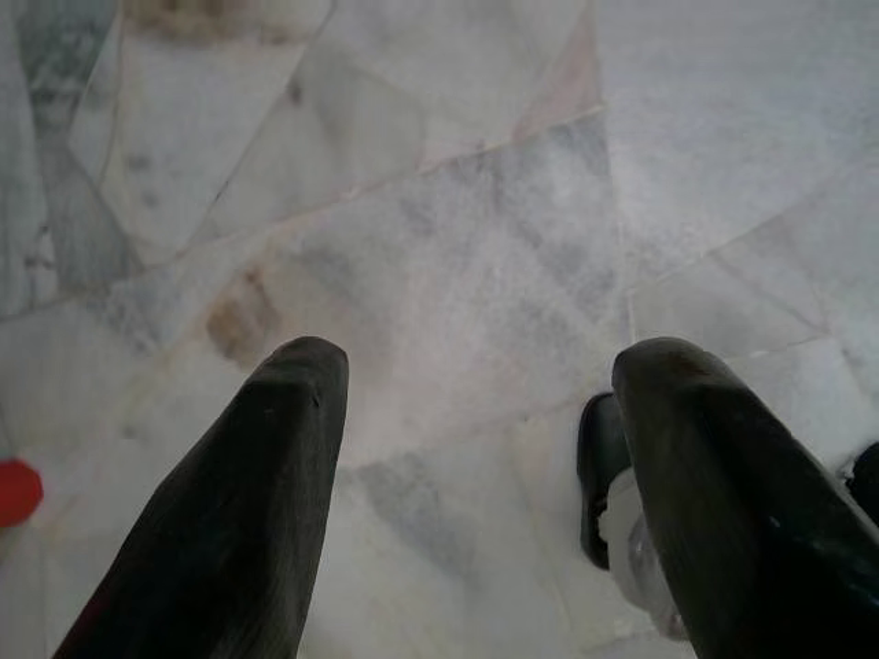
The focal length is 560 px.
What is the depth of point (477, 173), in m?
0.648
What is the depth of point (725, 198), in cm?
61.4
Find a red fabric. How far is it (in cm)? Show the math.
Position in the image: (22, 494)
Edges: (21, 461), (21, 522)
Size in pixels = 522 − 461 = 61 px
True size ≈ 8.0 cm
Distance = focal length × true size ÷ size in pixels = 560 × 8.0 ÷ 61 = 73.4 cm
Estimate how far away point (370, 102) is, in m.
0.666
